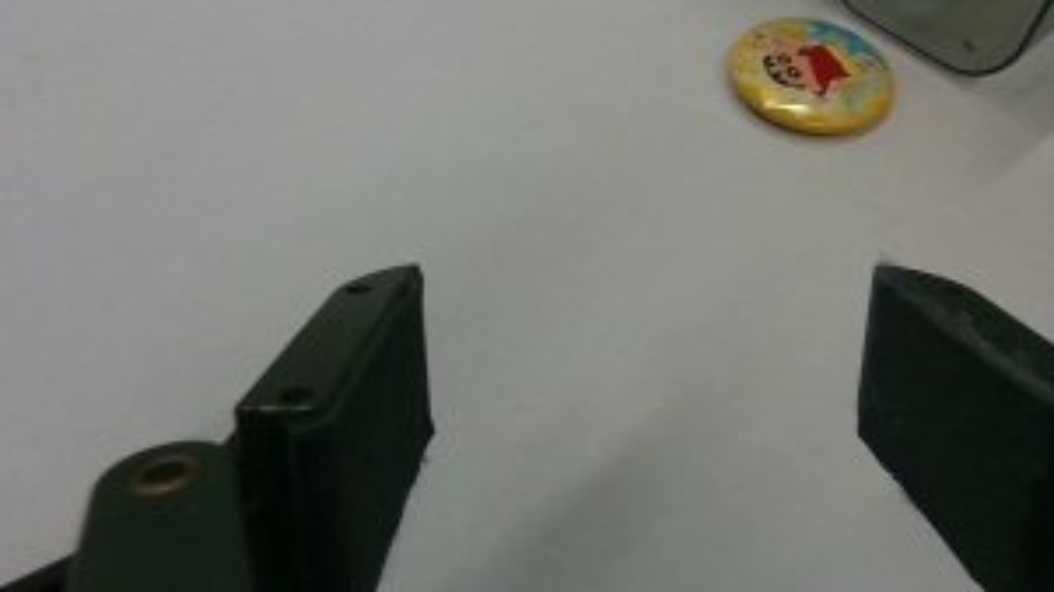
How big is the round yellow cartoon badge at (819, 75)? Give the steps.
Physical size ~ 4.2 cm
Opposite edges: (733, 75), (891, 75)
Size in pixels = 891 - 733 = 158 px
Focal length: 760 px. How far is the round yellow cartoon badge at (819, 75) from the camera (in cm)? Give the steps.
Distance = focal length * physical size / size in pixels = 760 * 4.2 / 158 = 20.2 cm
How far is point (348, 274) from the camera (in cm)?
17.3
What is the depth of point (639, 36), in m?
0.22
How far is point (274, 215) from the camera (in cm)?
18.3
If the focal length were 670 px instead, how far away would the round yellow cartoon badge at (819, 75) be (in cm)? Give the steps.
Distance = focal length * physical size / size in pixels = 670 * 4.2 / 158 = 17.8 cm
